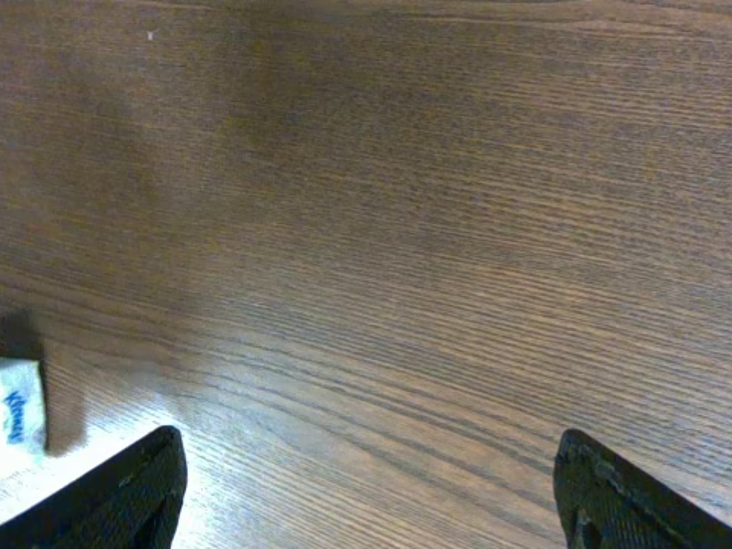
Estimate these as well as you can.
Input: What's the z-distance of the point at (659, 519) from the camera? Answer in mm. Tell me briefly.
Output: 63 mm.
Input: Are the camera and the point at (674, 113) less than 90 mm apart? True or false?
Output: false
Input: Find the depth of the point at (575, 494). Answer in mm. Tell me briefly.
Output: About 86 mm.
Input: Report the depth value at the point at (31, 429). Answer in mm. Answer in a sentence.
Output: I'd say 244 mm.
